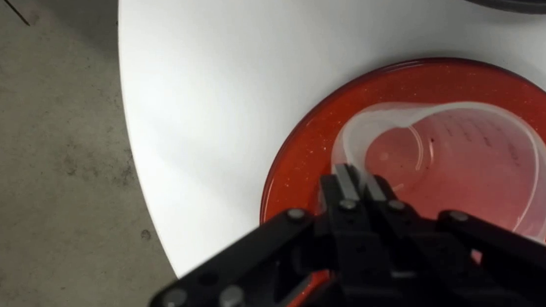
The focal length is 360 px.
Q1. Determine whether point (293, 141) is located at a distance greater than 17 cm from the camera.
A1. Yes.

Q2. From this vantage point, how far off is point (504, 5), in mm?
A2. The camera is 208 mm from point (504, 5).

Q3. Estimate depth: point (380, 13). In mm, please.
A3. About 269 mm.

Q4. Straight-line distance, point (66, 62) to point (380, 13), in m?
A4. It comes to 1.057 m.

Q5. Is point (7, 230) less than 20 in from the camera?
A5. No.

